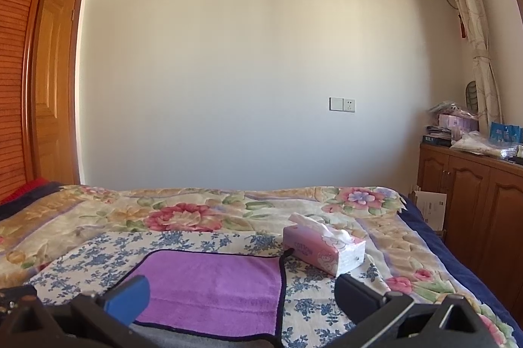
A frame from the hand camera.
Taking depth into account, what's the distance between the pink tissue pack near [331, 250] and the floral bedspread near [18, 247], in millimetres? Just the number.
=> 812
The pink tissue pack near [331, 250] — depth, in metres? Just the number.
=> 0.50
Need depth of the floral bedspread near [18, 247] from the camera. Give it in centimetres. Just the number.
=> 60
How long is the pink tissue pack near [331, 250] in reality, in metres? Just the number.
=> 0.18
